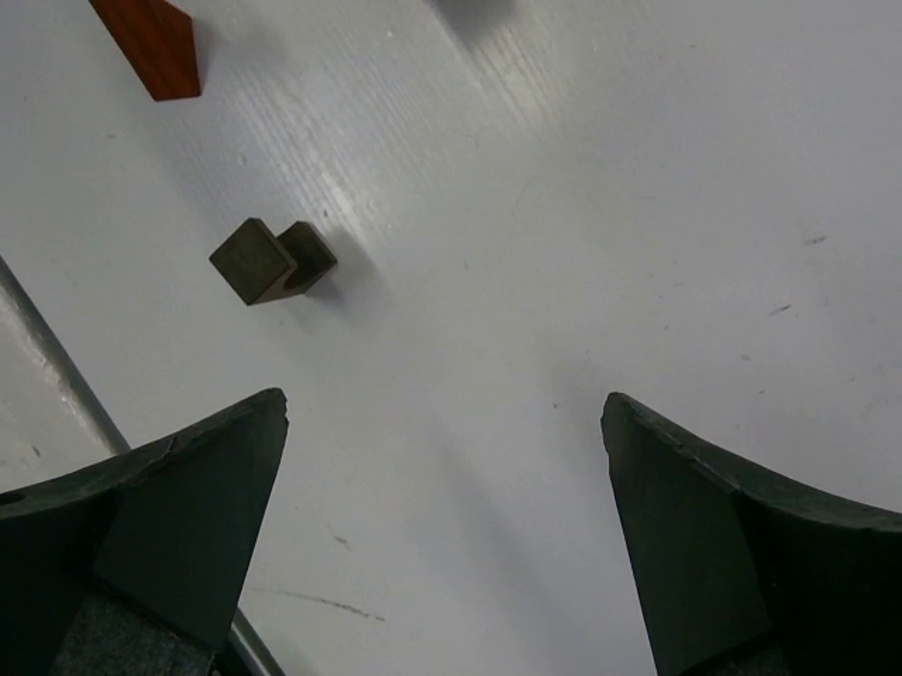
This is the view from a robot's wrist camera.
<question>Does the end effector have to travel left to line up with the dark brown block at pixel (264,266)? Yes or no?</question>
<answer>Yes</answer>
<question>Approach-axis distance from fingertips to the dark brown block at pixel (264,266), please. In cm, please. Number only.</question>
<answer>10.4</answer>
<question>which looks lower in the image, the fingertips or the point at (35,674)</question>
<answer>The point at (35,674)</answer>
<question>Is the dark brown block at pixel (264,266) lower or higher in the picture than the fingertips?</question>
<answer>Higher</answer>
